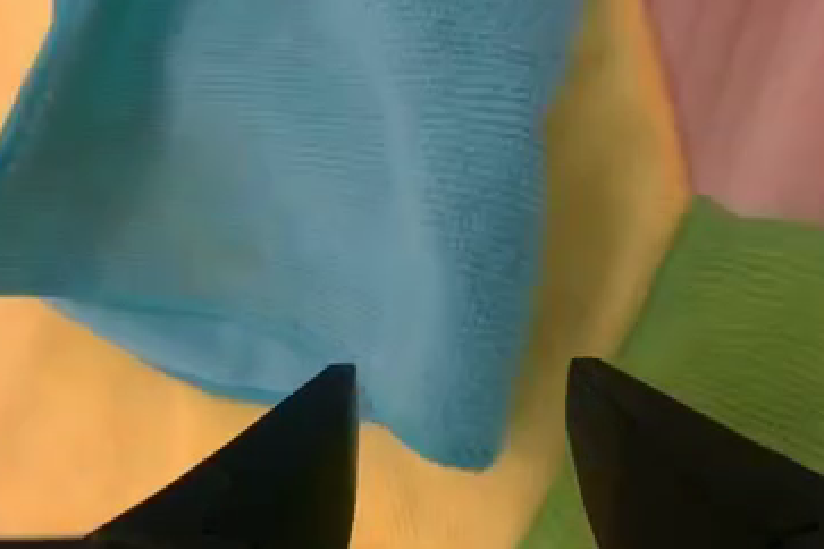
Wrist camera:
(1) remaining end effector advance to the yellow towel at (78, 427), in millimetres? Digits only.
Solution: 124
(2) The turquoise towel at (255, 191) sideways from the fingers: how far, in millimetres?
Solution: 48 to the left
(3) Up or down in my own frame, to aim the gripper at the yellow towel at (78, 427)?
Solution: down
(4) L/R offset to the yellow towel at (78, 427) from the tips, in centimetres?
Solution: 11.9 to the left
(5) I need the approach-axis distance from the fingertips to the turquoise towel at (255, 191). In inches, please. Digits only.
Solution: 4.1
